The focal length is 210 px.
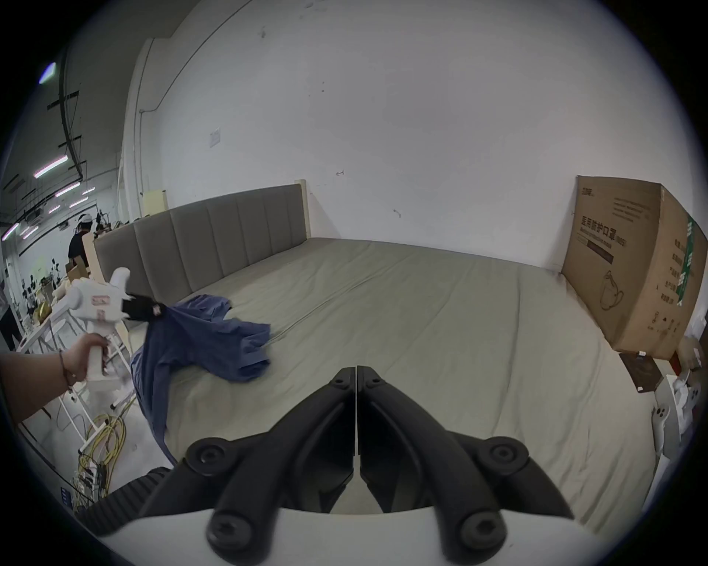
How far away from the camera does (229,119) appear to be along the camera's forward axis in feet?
4.088

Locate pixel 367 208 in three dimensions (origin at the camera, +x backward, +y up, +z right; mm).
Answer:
(-1111, 416, 74)

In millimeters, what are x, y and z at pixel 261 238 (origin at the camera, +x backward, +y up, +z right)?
(-992, 228, -471)

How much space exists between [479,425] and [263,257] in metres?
1.099

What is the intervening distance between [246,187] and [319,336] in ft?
5.243

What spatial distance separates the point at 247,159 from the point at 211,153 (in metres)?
0.709

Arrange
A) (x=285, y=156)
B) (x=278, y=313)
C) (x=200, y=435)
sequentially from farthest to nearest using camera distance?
1. (x=285, y=156)
2. (x=278, y=313)
3. (x=200, y=435)

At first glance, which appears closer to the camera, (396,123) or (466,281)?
(466,281)

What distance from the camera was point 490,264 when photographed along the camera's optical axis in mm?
799

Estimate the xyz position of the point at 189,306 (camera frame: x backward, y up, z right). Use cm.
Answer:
(-54.8, -7.7, -54.1)

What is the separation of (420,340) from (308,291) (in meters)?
0.383

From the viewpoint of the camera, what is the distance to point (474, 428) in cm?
23.7

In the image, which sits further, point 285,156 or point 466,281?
point 285,156

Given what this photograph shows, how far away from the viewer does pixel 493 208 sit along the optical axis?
80.2cm

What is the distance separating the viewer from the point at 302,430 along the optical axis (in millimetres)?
58

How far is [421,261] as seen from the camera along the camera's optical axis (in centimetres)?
84.9

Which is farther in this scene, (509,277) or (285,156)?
(285,156)

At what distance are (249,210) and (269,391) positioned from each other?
0.859m

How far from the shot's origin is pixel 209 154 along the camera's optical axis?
1550 mm

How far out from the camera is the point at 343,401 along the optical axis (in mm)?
79

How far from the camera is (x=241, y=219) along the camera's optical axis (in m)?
0.861

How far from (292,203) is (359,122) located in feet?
1.956

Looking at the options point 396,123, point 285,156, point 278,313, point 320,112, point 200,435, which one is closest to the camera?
point 200,435
